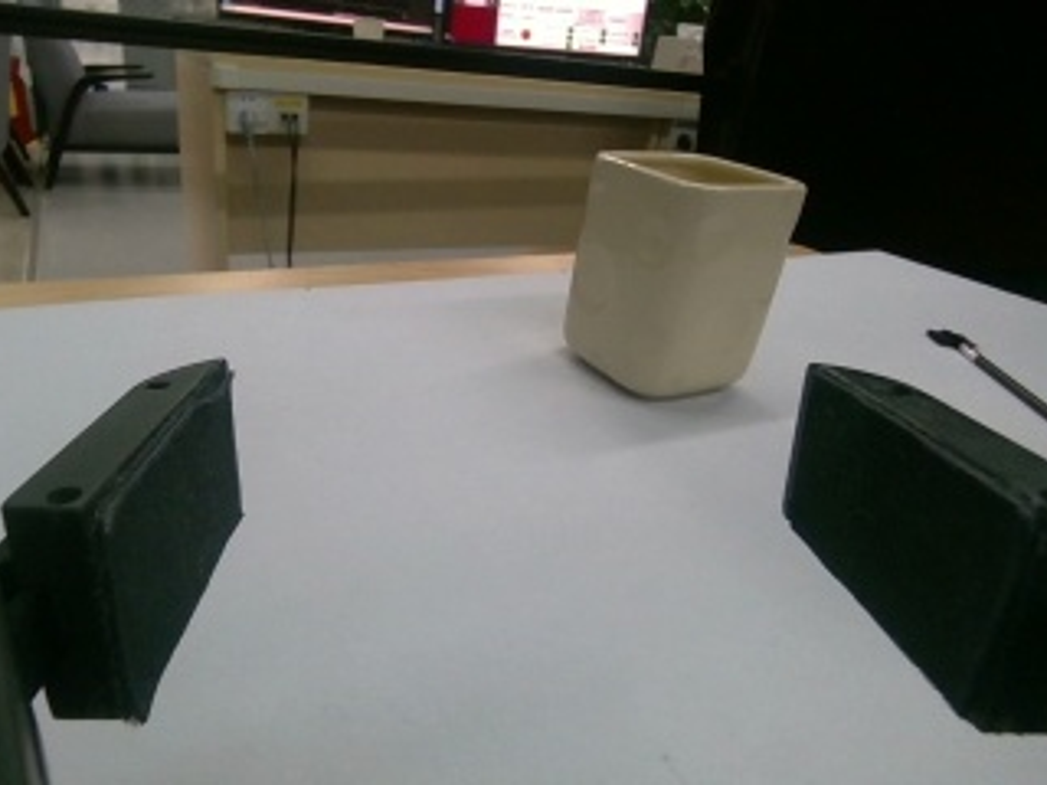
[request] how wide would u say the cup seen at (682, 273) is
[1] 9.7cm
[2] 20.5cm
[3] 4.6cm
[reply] [1]
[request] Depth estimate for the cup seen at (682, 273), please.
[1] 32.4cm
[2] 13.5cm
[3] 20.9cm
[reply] [1]
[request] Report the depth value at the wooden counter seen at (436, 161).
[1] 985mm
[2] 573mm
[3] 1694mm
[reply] [3]
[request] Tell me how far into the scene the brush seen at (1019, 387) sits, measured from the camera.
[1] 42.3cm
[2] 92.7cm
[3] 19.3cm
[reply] [1]
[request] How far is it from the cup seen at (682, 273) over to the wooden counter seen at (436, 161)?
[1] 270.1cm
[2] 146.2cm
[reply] [2]
